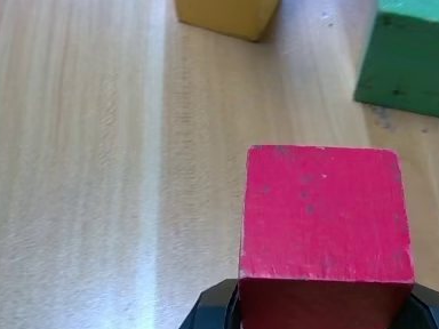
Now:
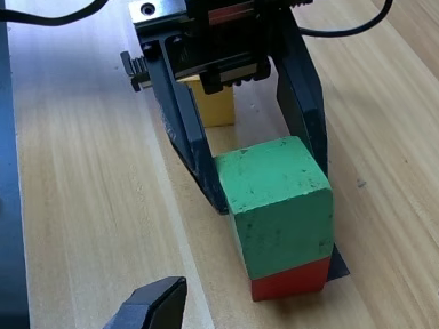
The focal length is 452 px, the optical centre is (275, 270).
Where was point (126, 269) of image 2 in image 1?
[44, 229]
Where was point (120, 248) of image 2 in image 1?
[47, 192]
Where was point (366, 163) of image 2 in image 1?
out of view
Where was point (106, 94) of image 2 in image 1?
out of view
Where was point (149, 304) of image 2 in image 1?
on the gripper
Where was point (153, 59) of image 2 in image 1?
out of view
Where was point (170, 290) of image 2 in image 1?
on the gripper
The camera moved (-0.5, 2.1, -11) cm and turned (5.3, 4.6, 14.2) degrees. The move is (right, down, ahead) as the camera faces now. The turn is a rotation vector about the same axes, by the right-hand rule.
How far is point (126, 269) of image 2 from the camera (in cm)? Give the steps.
Same point in image 1: (44, 229)
Lens distortion: small
Corrected for the turn = (44, 229) rotated by (-5.3, -4.6, -14.2) degrees = (-2, 335)
Parallax in x = -2 - 126 = -128 px
Pixels from centre = -2 - 275 = -277 px
Depth = (focal length * move right - pixels from centre * move ahead) / parallax = (452 * (-0.5) - (-277) * (-11)) / (-128) = (-226 - 3047) / (-128) = -3273 / (-128) = 25.6 cm
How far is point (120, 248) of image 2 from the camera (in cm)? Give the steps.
Same point in image 1: (47, 192)
Lens distortion: small
Corrected for the turn = (47, 192) rotated by (-5.3, -4.6, -14.2) degrees = (-6, 296)
Parallax in x = -6 - 120 = -126 px
Pixels from centre = -6 - 275 = -281 px
Depth = (focal length * move right - pixels from centre * move ahead) / parallax = (452 * (-0.5) - (-281) * (-11)) / (-126) = (-226 - 3091) / (-126) = -3317 / (-126) = 26.3 cm
